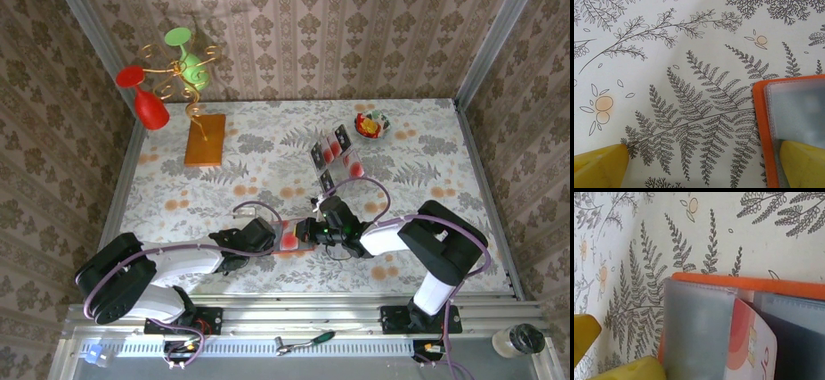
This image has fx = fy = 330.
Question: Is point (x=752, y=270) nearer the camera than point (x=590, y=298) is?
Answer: Yes.

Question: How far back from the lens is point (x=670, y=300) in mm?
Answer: 170 millimeters.

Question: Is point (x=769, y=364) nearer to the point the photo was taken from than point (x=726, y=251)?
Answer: Yes.

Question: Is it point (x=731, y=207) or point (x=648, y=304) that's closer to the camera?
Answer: Point (x=731, y=207).

